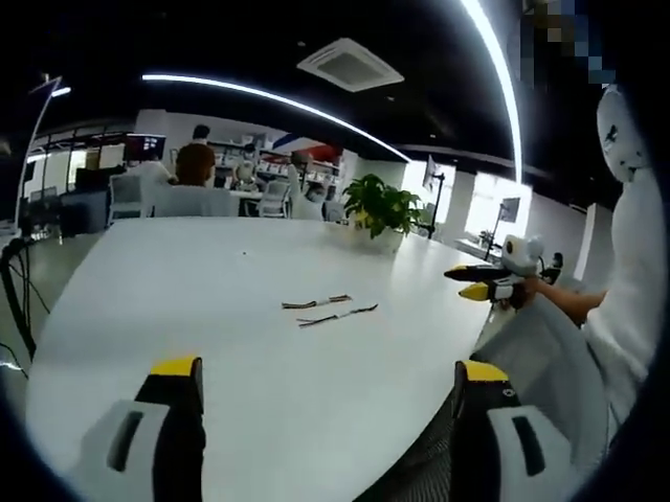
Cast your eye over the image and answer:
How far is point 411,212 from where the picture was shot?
880mm

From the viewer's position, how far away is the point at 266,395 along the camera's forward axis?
0.20 metres

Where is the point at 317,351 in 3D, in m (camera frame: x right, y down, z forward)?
(-0.020, 0.131, 0.295)

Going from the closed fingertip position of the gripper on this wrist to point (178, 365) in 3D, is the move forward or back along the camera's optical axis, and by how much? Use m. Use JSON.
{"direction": "back", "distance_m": 0.043}

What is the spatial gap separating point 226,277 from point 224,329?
7.34 inches

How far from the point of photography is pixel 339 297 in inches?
18.48

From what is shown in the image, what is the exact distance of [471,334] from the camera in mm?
403

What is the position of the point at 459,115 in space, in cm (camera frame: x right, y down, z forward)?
(230.0, -261.2, 285.7)

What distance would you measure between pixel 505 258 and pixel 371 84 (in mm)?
3074

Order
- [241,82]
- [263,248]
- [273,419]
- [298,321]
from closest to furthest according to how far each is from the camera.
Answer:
[273,419]
[298,321]
[263,248]
[241,82]

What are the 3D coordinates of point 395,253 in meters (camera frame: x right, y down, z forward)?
(0.269, -0.027, 0.915)

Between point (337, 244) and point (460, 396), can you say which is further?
point (337, 244)

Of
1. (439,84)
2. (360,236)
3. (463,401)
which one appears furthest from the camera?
(439,84)

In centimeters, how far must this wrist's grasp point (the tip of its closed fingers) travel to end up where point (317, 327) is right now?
23.8

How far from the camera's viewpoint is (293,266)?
60.3 cm

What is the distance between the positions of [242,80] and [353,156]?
4.88 meters

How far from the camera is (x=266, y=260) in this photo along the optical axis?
23.40 inches

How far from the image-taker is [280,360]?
0.26 meters

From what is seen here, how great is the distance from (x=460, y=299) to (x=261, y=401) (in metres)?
0.63

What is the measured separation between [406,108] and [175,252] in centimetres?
445.4

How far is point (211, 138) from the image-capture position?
4355 millimetres

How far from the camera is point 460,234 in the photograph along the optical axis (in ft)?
16.11

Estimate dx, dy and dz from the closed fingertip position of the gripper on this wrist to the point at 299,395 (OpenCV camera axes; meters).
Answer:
(-0.033, 0.103, 0.089)

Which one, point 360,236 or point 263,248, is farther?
point 360,236

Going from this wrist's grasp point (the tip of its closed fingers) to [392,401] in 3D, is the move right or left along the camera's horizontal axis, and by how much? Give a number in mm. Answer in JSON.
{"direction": "right", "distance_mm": 76}

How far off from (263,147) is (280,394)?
245.16 inches
